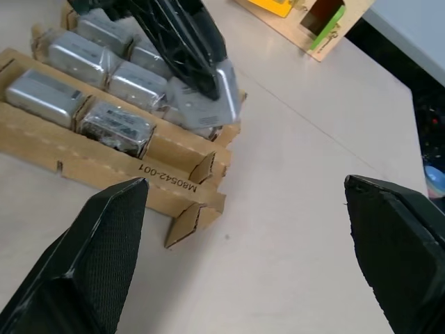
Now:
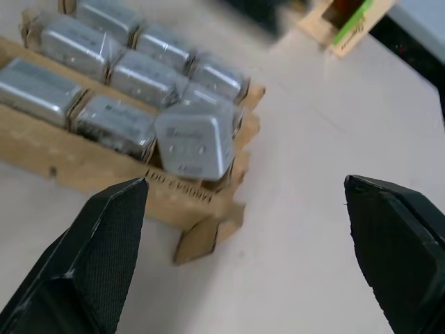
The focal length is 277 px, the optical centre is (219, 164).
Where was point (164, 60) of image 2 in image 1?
[155, 70]
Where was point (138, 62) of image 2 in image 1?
[132, 71]
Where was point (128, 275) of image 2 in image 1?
on the gripper
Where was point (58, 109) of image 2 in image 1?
[65, 112]
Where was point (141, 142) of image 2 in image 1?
[138, 142]
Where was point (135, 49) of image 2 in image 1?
[129, 60]
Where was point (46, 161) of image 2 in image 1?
[54, 156]
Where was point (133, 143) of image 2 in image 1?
[131, 143]
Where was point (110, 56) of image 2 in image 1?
[108, 67]
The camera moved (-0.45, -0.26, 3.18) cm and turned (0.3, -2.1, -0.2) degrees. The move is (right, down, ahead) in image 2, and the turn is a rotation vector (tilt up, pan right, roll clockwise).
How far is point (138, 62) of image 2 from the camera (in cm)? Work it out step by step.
Match in image 1: (132, 71)
Lens distortion: small
With the camera's turn undone = (132, 71) rotated by (-0.3, 2.1, 0.2) degrees = (143, 73)
Shift in y = 73 − 62 = 11 px
Pixels from centre = 73 − 164 = -91 px
Depth = (focal length × move down − pixels from centre × move ahead) / shift = (277 × (-0.26) − (-91) × 3.18) / 11 = (-72.02 − (-289.38)) / 11 = 217.36 / 11 = 19.8 cm
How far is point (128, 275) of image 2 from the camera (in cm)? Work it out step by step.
Match in image 1: it moves with the camera, so can't triangulate
Depth ≈ 8.1 cm
